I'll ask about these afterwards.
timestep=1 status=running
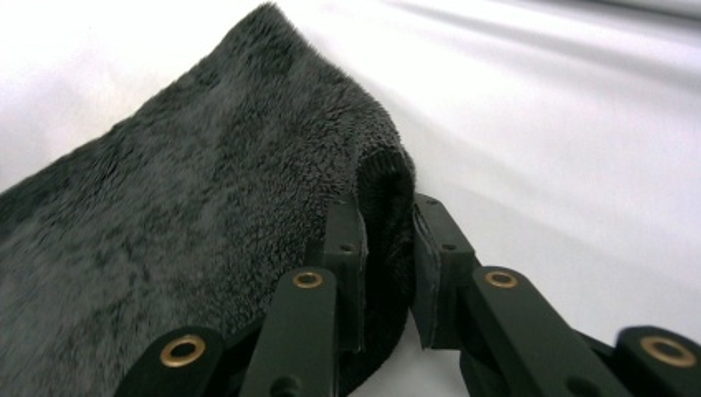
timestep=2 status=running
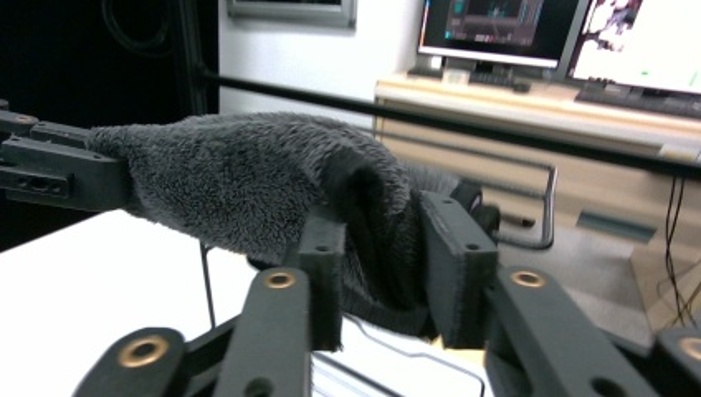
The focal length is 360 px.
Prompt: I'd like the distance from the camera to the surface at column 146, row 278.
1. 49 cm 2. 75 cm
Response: 1. 49 cm

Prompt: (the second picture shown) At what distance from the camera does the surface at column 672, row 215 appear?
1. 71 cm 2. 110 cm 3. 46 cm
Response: 2. 110 cm

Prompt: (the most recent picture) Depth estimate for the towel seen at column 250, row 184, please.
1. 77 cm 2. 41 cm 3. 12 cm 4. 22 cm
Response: 3. 12 cm

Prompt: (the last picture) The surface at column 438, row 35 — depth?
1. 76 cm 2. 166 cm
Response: 2. 166 cm

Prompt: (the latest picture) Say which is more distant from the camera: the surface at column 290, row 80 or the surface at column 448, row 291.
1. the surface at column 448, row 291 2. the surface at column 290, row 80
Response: 2. the surface at column 290, row 80

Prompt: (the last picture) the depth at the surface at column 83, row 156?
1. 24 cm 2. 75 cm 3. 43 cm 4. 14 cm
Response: 4. 14 cm

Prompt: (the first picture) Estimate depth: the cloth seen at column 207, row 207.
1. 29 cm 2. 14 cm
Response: 2. 14 cm

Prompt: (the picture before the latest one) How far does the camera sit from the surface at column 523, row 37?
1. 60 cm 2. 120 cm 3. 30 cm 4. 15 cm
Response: 4. 15 cm

